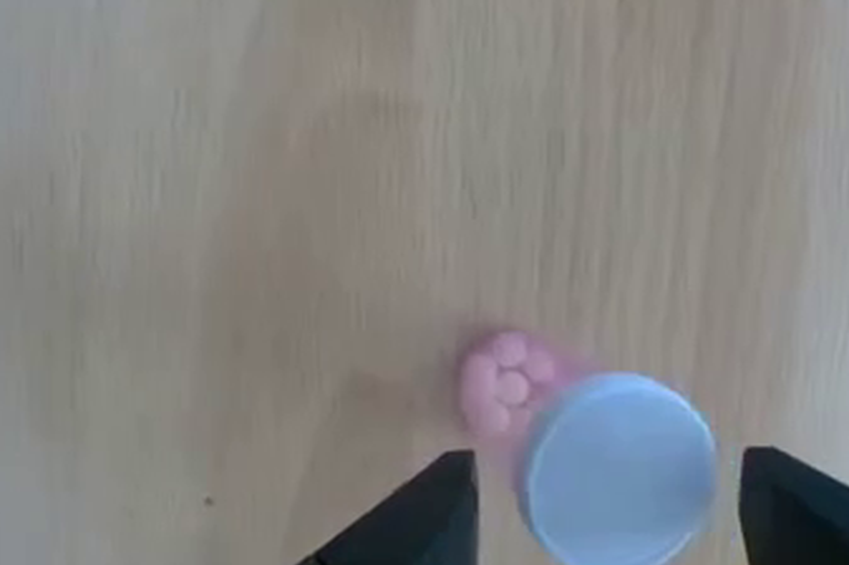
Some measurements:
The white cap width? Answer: 26mm.
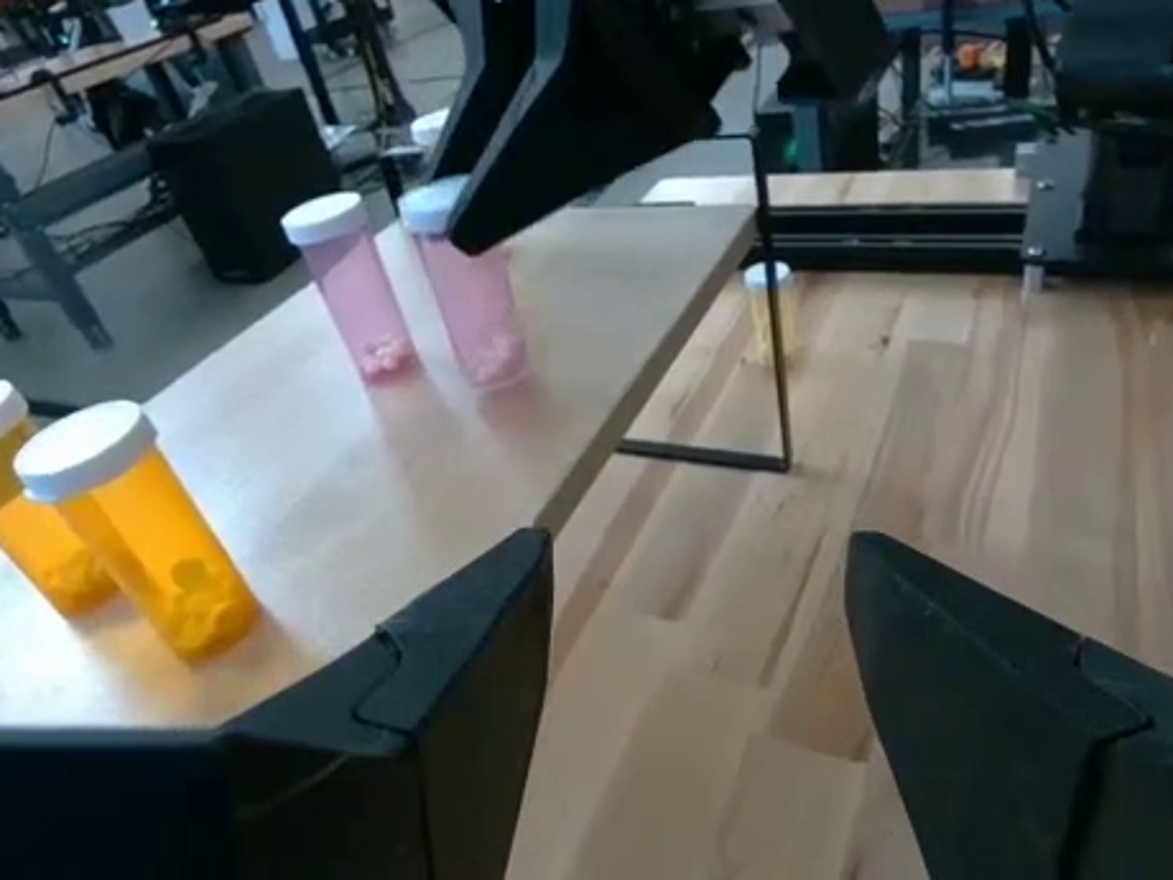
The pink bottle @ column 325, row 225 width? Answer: 22mm.
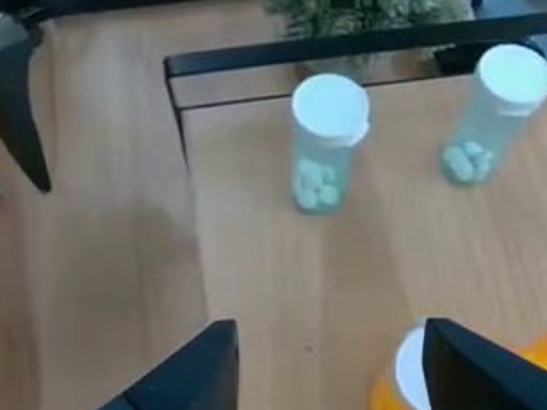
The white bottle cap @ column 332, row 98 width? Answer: 25mm.
